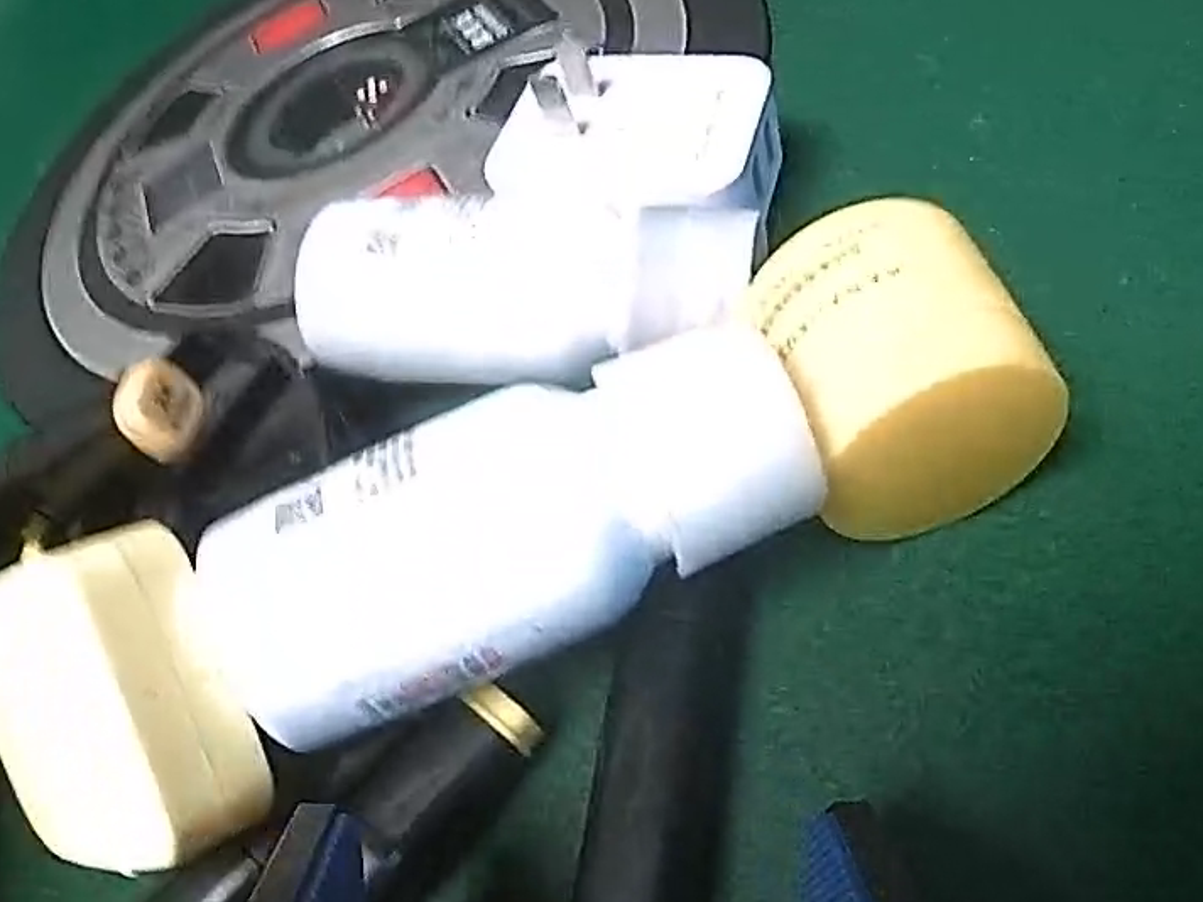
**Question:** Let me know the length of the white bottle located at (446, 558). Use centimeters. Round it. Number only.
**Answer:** 8

